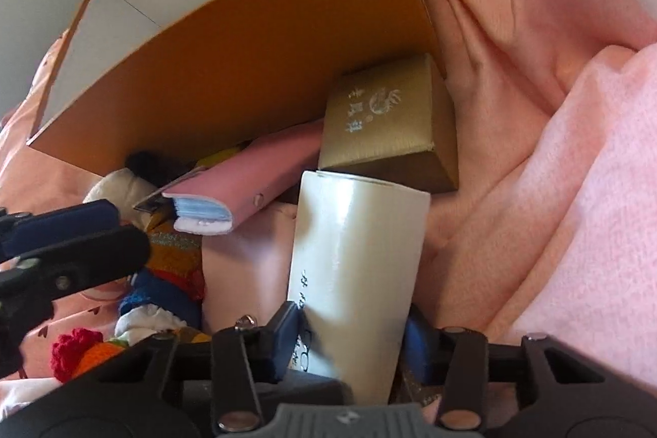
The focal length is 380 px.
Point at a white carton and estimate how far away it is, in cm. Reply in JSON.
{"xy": [358, 276], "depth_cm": 11.2}
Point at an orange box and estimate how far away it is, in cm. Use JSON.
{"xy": [236, 84], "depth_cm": 20.3}
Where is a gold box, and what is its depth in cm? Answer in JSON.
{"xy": [388, 124], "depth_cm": 16.8}
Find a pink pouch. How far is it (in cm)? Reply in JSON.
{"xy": [247, 185], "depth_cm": 17.2}
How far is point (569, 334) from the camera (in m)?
0.095
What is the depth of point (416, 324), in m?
0.110
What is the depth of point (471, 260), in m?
0.162
